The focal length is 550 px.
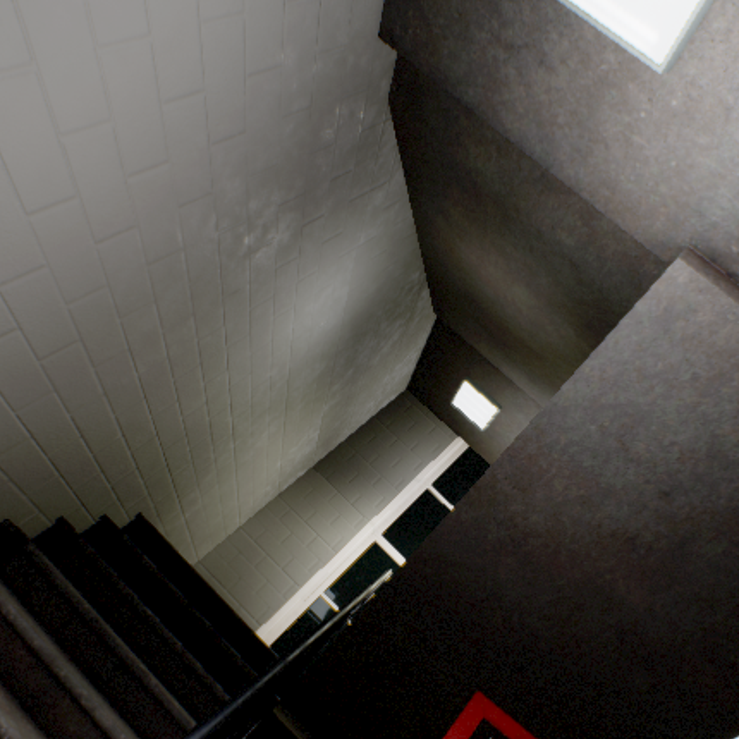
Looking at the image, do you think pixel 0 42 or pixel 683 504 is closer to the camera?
pixel 0 42

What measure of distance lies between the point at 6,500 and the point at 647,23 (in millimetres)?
3079

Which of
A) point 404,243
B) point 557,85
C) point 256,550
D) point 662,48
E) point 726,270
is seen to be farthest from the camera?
point 256,550

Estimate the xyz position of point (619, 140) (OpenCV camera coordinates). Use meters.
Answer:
(0.87, -0.77, 1.93)

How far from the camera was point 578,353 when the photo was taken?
3347 millimetres

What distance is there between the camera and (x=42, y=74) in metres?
1.62

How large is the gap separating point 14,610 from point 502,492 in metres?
2.04

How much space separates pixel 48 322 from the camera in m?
2.14

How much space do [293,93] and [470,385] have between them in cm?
404

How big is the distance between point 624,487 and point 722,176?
1129mm

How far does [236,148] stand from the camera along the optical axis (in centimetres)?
227

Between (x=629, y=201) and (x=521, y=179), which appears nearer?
(x=629, y=201)

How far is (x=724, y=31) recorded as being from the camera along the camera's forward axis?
1.59 metres

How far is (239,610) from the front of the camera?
200 inches

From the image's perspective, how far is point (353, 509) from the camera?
230 inches

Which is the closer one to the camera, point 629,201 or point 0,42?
point 0,42

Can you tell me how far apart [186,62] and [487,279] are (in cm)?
220

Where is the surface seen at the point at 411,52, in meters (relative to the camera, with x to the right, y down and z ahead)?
(0.19, -1.24, 2.37)

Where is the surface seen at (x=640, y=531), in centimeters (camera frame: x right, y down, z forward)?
(109, 66, 205)

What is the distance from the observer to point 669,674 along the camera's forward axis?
2069mm

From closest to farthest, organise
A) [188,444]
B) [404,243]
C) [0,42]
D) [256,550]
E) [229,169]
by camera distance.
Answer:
[0,42] < [229,169] < [188,444] < [404,243] < [256,550]

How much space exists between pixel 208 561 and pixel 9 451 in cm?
326

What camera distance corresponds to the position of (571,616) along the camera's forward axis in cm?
225
